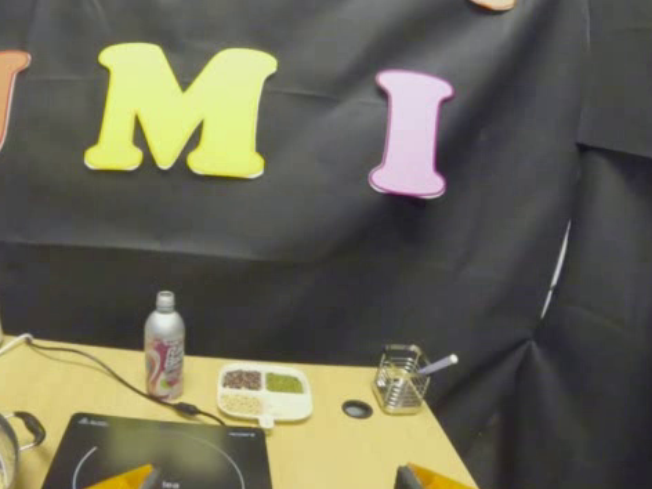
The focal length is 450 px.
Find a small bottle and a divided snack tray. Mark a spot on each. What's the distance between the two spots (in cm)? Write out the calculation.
Small bottle: at (163, 334), depth ≈ 66.6 cm
Divided snack tray: at (249, 401), depth ≈ 72.6 cm
Difference across the image ≈ 18.1 cm
Depth difference = 72.6 - 66.6 = 6.0 cm
Distance = √(difference across the image² + depth difference²) = √(18.1² + 6.0²) = 19.1 cm
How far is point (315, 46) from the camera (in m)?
0.763
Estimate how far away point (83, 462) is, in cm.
49.5
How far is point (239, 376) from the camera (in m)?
0.795
